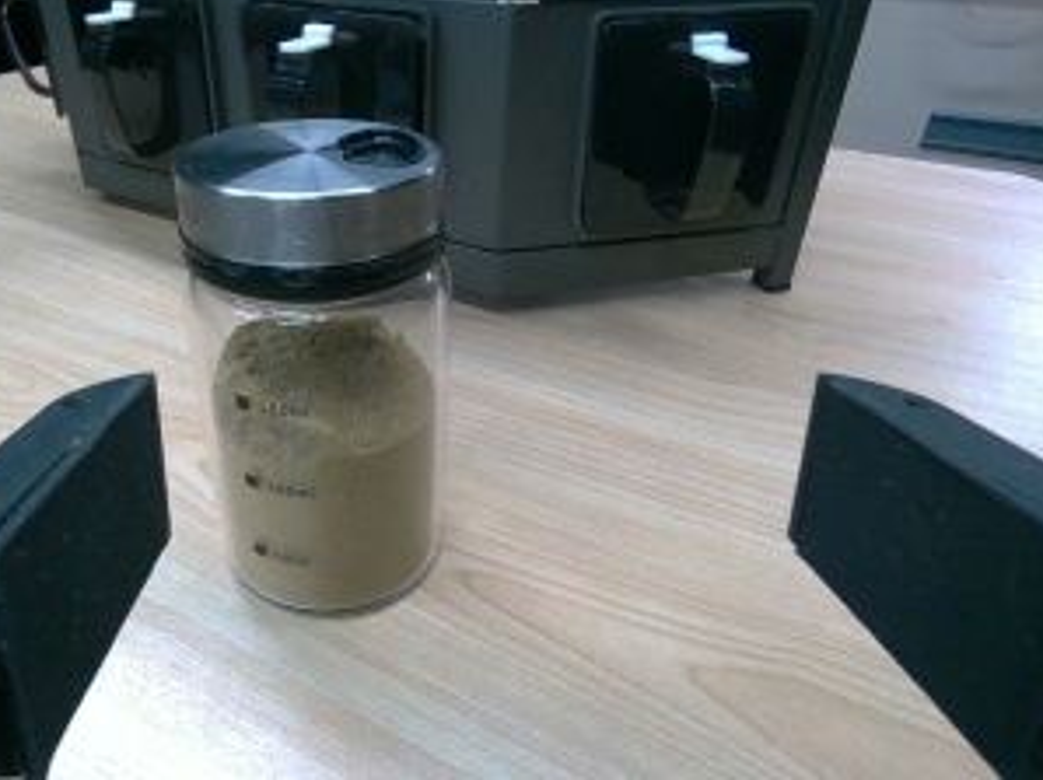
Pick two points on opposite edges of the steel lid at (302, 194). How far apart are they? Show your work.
Real span ≈ 5.3 cm
Endpoints: (176, 194), (439, 194)
Apparent span = 439 - 176 = 263 px
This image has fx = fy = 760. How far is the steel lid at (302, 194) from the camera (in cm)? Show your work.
Distance = focal length * real span / apparent span = 760 * 5.3 / 263 = 15.3 cm
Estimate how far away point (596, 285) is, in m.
0.331
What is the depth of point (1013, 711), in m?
0.070
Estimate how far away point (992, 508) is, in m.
0.070
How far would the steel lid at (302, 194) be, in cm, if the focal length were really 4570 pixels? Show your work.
Distance = focal length * real span / apparent span = 4570 * 5.3 / 263 = 92.1 cm
